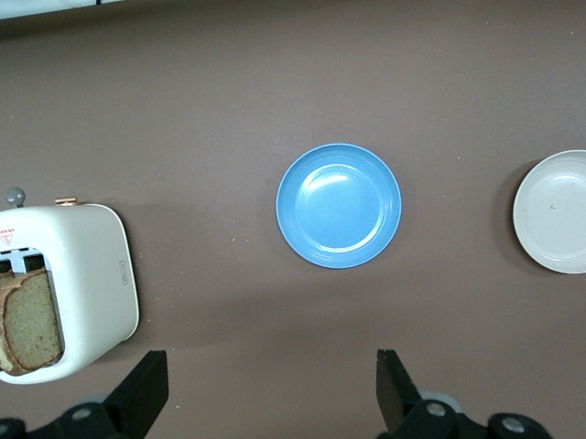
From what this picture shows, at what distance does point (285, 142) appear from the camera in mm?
583

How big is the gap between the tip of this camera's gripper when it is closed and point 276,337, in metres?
0.454

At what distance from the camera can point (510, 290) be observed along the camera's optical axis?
590 mm

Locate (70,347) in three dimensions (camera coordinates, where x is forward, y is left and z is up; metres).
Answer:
(0.439, 0.283, -0.156)

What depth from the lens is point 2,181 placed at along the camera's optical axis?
23.26 inches

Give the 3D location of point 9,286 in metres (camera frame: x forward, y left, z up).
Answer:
(0.408, 0.333, -0.073)

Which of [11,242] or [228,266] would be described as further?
[228,266]

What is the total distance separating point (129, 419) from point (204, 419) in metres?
0.571

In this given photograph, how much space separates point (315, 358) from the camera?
0.600 m

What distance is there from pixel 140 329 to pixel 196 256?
0.522 ft

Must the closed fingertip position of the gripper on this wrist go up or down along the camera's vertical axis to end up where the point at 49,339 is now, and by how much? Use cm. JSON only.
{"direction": "down", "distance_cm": 7.9}

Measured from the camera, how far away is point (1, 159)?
58.9cm

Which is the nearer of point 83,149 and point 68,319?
point 68,319

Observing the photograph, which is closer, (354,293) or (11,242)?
(11,242)

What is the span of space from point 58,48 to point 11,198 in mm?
294

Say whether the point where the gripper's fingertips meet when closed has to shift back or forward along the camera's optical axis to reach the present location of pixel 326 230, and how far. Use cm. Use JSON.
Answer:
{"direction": "forward", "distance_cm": 41.8}

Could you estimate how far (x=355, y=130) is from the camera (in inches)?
22.87

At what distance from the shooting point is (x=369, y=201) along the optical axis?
1.894 ft

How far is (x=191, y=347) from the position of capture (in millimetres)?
601

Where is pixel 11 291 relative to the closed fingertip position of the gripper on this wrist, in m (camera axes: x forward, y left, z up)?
(0.219, 0.300, -0.012)

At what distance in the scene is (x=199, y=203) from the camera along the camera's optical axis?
59.0cm

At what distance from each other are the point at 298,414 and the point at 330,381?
80mm

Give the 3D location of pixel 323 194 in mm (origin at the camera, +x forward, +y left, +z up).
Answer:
(579, -44, 47)

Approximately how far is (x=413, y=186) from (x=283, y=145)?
0.224m

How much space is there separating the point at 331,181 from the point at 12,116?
0.542m
